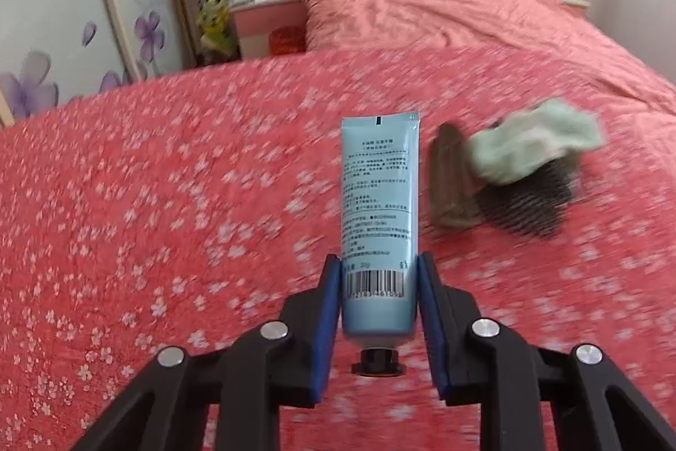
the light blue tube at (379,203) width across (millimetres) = 25
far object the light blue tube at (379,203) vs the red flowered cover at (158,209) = red flowered cover
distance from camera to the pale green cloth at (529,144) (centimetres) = 23.9
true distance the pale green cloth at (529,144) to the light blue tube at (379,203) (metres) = 0.167
